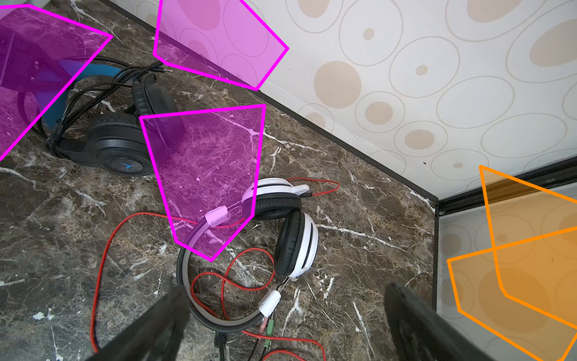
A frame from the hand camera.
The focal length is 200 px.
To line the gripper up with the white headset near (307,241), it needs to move 31 mm right.
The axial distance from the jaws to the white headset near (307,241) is 162 mm.
